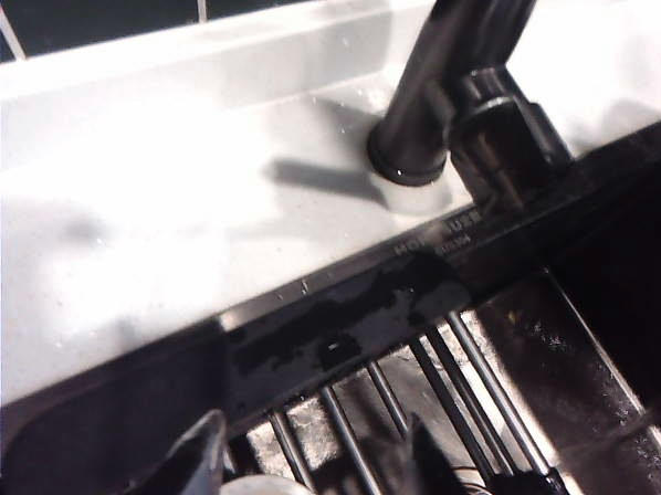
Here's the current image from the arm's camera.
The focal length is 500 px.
Left of the end effector or right of it, where's the rack near x=442, y=385? Tell me briefly.
Answer: The rack near x=442, y=385? right.
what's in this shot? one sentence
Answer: A close-up of a dark faucet on a white countertop beside a dark sink with metal bars across it, with gripper tips at the bottom edge.
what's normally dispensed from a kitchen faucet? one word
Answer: Water
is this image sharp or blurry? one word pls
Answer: Blurry
